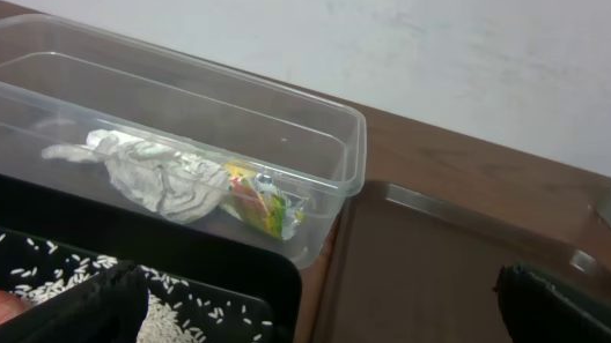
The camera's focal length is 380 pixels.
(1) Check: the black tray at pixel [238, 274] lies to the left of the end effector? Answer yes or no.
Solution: yes
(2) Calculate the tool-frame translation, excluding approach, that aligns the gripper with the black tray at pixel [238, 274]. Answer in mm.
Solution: 58 mm to the left, 123 mm down
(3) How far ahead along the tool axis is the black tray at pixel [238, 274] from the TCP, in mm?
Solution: approximately 127 mm
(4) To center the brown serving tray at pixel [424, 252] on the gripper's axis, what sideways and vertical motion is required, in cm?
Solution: 9.9 cm to the right, 17.7 cm down
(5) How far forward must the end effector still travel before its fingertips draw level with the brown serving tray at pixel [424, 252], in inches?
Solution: approximately 8.3 in
